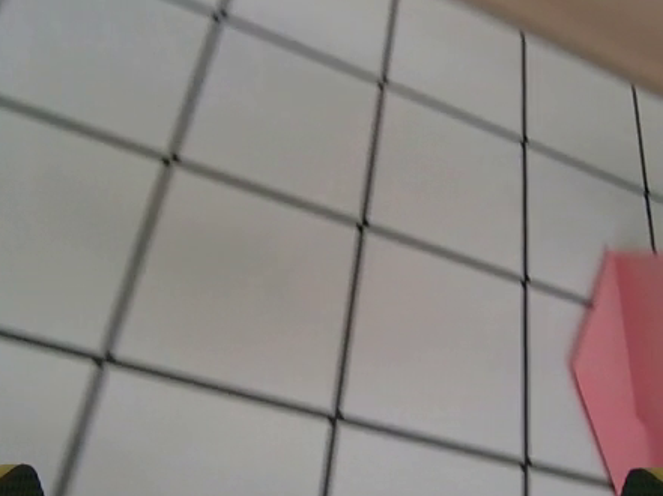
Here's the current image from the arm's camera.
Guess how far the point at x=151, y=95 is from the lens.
Roughly 29.2 cm
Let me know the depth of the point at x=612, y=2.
Roughly 43.5 cm
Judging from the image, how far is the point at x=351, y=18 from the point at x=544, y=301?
Roughly 20.4 cm
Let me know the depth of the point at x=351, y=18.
Roughly 36.9 cm
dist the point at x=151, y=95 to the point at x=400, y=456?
Roughly 20.7 cm
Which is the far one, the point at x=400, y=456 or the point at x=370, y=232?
The point at x=370, y=232
